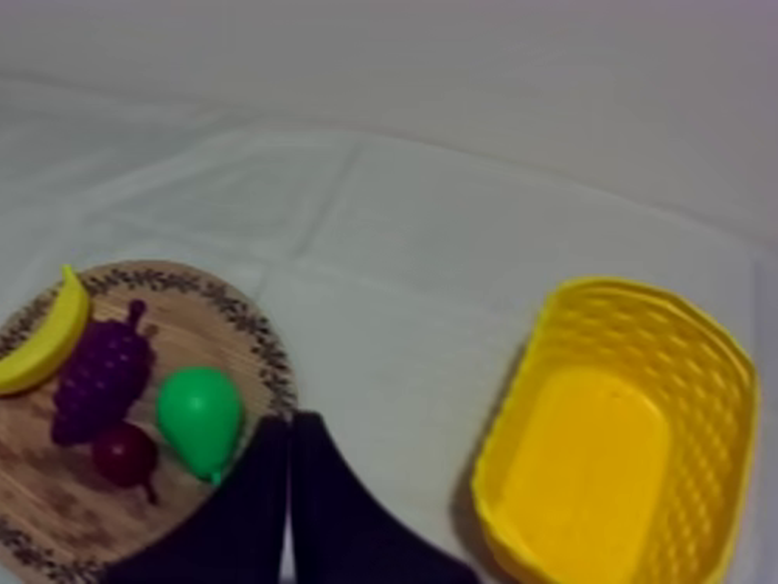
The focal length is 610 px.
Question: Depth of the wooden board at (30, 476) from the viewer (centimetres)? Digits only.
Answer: 44.6

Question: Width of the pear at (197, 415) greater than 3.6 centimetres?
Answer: Yep.

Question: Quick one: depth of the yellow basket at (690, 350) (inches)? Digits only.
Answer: 15.7

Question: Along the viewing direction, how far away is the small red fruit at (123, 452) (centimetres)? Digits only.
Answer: 41.3

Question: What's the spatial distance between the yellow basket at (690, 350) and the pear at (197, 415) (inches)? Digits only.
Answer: 14.7

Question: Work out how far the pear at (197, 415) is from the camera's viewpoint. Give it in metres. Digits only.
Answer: 0.413

